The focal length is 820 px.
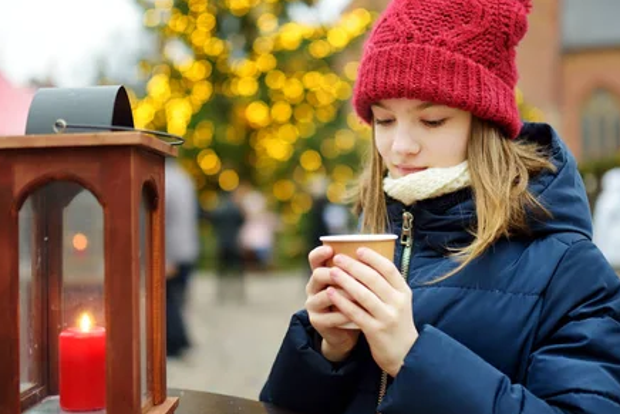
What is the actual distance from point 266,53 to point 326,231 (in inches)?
266

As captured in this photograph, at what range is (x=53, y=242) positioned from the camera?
1246 mm

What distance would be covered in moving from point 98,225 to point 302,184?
16864 mm

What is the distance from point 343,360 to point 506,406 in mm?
346

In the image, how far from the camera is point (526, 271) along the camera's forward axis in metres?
1.43

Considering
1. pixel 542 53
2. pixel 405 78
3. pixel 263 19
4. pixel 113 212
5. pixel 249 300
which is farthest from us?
pixel 542 53

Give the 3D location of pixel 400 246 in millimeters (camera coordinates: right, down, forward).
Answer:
(175, 77, 1587)

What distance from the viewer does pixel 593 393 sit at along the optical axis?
1.28 m

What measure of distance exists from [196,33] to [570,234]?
15681 millimetres

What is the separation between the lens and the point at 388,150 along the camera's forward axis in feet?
5.10

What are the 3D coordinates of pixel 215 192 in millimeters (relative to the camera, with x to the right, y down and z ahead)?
(-2085, -314, 17946)

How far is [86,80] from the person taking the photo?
82.8 feet

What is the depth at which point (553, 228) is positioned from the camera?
145 cm

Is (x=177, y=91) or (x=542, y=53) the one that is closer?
(x=177, y=91)

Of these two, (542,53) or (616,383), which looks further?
(542,53)

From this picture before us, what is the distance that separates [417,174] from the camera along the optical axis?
1516 millimetres

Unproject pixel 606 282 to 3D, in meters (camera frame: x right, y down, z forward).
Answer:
(0.50, 0.13, 1.38)

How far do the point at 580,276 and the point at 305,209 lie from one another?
1680 centimetres

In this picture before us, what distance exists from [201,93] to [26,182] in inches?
627

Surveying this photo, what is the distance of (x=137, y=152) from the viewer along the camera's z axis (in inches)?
44.6

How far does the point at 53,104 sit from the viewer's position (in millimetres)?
1230

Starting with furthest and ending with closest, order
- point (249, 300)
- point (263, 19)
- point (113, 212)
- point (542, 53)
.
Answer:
1. point (542, 53)
2. point (263, 19)
3. point (249, 300)
4. point (113, 212)

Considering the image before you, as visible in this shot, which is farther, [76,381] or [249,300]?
[249,300]
